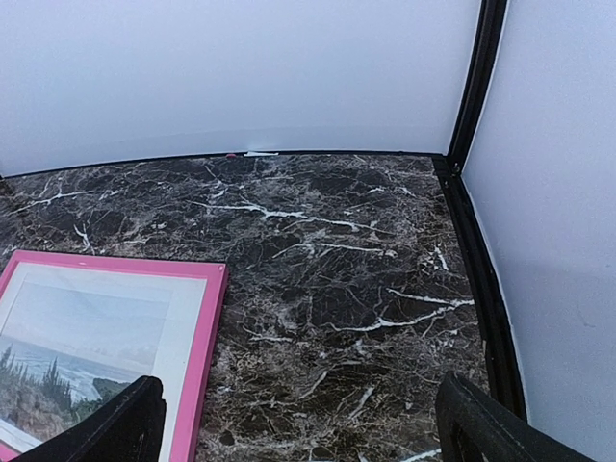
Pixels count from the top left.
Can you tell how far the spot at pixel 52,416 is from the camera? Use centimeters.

Roughly 28.5 centimeters from the viewpoint.

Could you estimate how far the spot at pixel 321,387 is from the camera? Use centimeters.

About 32.6 centimeters.

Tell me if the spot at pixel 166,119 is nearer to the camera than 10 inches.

no

